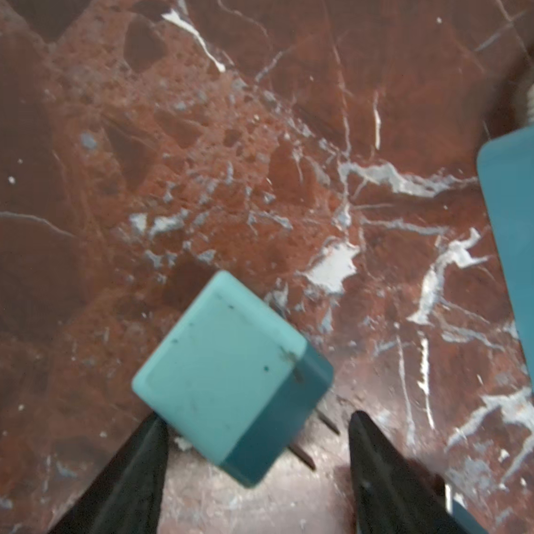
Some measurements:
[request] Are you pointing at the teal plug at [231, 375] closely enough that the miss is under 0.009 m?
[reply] No
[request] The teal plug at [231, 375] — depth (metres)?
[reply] 0.086 m
